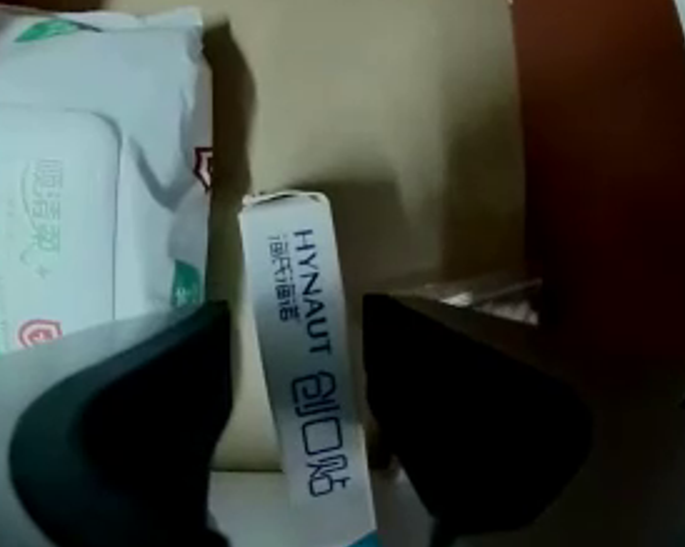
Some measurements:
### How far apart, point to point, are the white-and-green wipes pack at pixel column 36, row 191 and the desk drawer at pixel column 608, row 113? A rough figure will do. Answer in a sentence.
The distance from the white-and-green wipes pack at pixel column 36, row 191 to the desk drawer at pixel column 608, row 113 is 21 centimeters.

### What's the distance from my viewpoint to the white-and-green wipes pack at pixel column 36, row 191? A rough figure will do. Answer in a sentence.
From where the picture was taken, the white-and-green wipes pack at pixel column 36, row 191 is about 9 centimeters away.

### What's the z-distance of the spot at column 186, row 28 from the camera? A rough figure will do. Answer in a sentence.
The spot at column 186, row 28 appears at a camera distance of 11 centimeters.

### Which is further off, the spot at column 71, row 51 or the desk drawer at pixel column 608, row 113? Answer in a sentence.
Comparing how far the spot at column 71, row 51 and the desk drawer at pixel column 608, row 113 are from the camera, the farther is the desk drawer at pixel column 608, row 113.

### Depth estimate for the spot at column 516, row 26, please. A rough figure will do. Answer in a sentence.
In camera coordinates, the spot at column 516, row 26 has a depth of 17 centimeters.

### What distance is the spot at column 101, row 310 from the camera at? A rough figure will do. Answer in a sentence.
The spot at column 101, row 310 appears at a camera distance of 10 centimeters.

